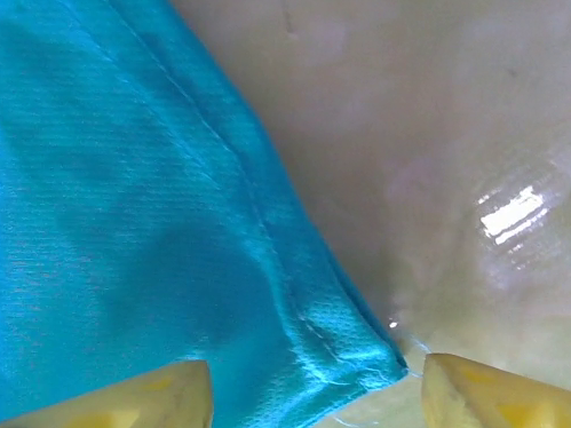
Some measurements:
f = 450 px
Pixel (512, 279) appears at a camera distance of 0.10 m.
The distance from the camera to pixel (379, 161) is 0.09 m.
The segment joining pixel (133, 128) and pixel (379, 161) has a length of 0.05 m.
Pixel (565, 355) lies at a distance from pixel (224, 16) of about 0.11 m.
